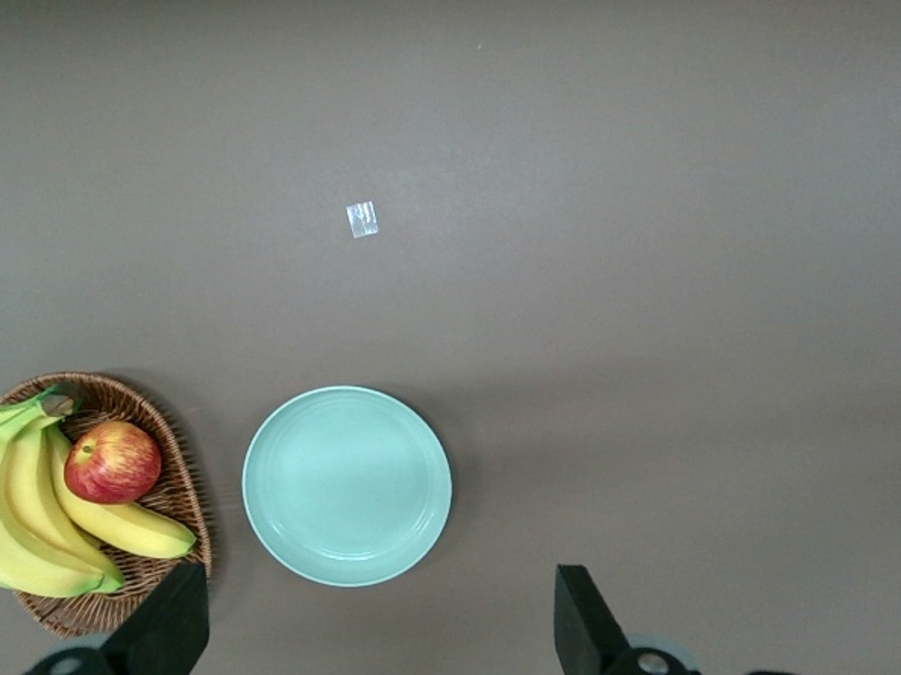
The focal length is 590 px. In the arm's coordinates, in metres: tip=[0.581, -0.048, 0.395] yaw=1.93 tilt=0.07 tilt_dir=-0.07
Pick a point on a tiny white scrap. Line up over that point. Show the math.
Tiny white scrap: at (363, 220)
Spot straight below the gripper: (422, 355)
Error right in the picture ≈ -0.053 m
Error up in the picture ≈ 0.127 m
Picture right, in the arm's axes = (cos(yaw), sin(yaw)) = (cos(1.93), sin(1.93)) = (-0.352, 0.936)
Picture up, in the arm's axes = (-sin(yaw), cos(yaw)) = (-0.936, -0.352)
Move = error right × picture right + error up × picture up = -0.053 × (-0.352, 0.936) + 0.127 × (-0.936, -0.352) = (-0.100, -0.094) m
Goal = tip + move = (0.581, -0.048) + (-0.100, -0.094) = (0.481, -0.142) m
Length of the move = √((-0.100)² + (-0.094)²) = 0.137 m
Lined up already (within 0.02 m)? 0.137 ≥ 0.02, so no
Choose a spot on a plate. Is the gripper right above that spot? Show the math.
Plate: at (348, 486)
Spot straight below the gripper: (422, 355)
Error right in the picture ≈ -0.075 m
Error up in the picture ≈ -0.128 m
Picture right, in the arm's axes = (cos(yaw), sin(yaw)) = (cos(1.93), sin(1.93)) = (-0.352, 0.936)
Picture up, in the arm's axes = (-sin(yaw), cos(yaw)) = (-0.936, -0.352)
Move = error right × picture right + error up × picture up = -0.075 × (-0.352, 0.936) + (-0.128) × (-0.936, -0.352) = (0.146, -0.025) m
Goal = tip + move = (0.581, -0.048) + (0.146, -0.025) = (0.727, -0.073) m
Length of the move = √(0.146² + (-0.025)²) = 0.148 m
Lined up (within 0.02 m)? 0.148 ≥ 0.02, so no
